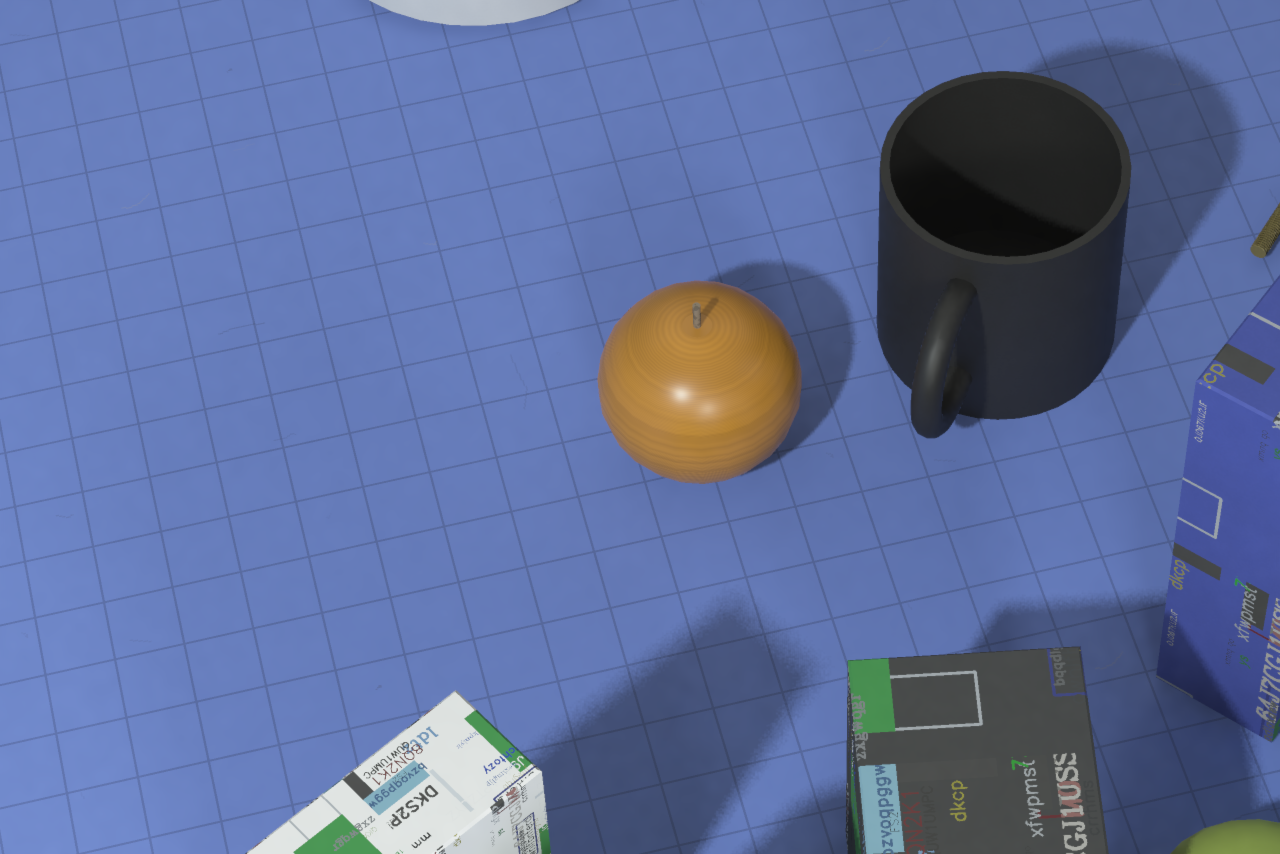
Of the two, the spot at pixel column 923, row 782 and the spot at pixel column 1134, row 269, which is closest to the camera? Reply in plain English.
Of the spot at pixel column 1134, row 269 and the spot at pixel column 923, row 782, the one nearer the lens is the spot at pixel column 923, row 782.

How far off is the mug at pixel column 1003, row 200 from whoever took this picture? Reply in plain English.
The z-distance from the camera to the mug at pixel column 1003, row 200 is 1.278 m.

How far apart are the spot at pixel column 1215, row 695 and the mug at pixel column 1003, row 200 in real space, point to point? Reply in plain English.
A straight line from the spot at pixel column 1215, row 695 to the mug at pixel column 1003, row 200 would be 0.197 m long.

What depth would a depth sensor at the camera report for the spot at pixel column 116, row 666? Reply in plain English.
The camera sees the spot at pixel column 116, row 666 at a depth of 1.207 m.

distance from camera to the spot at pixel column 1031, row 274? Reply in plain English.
The scene depth at the spot at pixel column 1031, row 274 is 1.188 m.

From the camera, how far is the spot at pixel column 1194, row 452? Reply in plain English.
The spot at pixel column 1194, row 452 sits 1.089 m from the camera.

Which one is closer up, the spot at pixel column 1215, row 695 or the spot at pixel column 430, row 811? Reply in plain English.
Of the spot at pixel column 1215, row 695 and the spot at pixel column 430, row 811, the one in front from the camera's view is the spot at pixel column 430, row 811.

